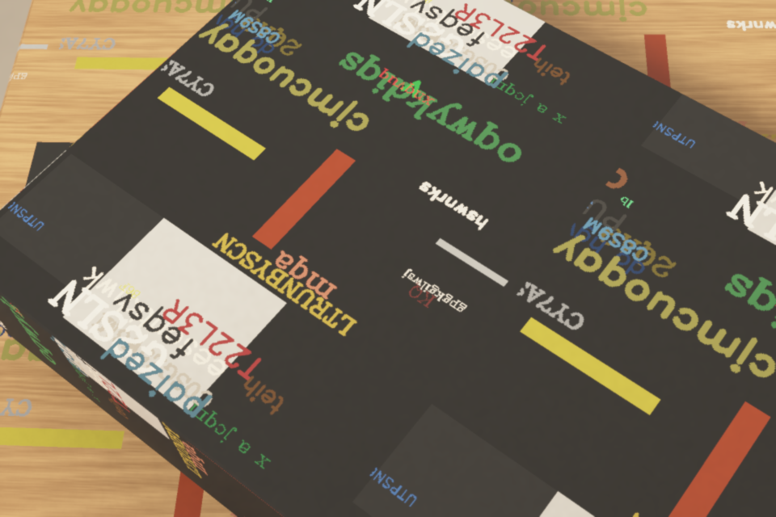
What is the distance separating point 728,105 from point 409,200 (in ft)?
0.529

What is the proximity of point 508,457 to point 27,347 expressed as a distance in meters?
0.185

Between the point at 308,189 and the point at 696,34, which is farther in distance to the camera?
the point at 696,34

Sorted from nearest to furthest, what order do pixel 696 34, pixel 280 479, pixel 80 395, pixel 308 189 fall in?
pixel 280 479, pixel 308 189, pixel 80 395, pixel 696 34

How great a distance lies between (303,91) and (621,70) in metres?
0.110

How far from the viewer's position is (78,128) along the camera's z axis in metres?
0.453

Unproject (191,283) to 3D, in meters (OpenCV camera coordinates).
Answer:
(-0.061, 0.008, 0.347)

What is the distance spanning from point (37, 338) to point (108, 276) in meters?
0.038

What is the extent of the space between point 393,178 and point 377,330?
5.6 centimetres

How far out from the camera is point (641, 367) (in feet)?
1.068

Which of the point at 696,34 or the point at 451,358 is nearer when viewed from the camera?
the point at 451,358

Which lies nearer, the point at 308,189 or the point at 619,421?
the point at 619,421

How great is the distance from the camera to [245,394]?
0.327 m

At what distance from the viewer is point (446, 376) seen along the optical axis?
1.072 ft

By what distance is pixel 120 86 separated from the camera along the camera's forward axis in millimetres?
464

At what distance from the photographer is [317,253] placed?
35.0cm

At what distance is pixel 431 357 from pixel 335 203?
63 millimetres

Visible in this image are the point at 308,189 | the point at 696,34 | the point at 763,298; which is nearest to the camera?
the point at 763,298

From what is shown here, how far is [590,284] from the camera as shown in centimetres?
34.0

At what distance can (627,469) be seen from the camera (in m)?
0.310

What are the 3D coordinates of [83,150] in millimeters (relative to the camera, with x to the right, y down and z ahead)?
(-103, -36, 375)

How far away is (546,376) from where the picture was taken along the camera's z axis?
0.325 m

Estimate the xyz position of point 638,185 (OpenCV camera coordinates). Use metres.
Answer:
(0.081, -0.024, 0.358)
